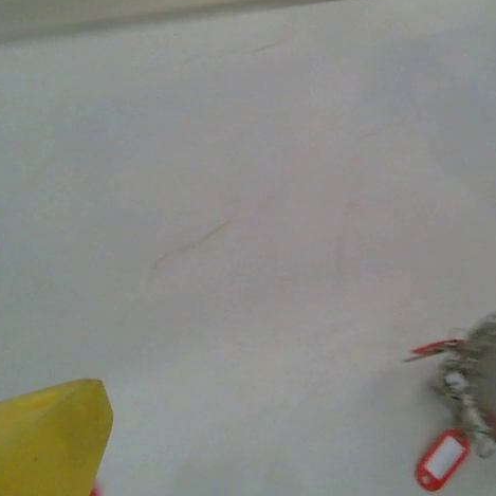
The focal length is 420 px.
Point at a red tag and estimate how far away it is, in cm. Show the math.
Pixel: (448, 451)
Edge pixels: (429, 449), (455, 470)
Apparent span = sqrt((455 - 429)^2 + (470 - 449)^2) = 33 px
True span: about 2.4 cm
Depth = focal length * true span / apparent span = 420 * 2.4 / 33 = 30.5 cm
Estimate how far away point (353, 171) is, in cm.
43.5
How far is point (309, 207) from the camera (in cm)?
40.4
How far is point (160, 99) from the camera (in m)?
0.43
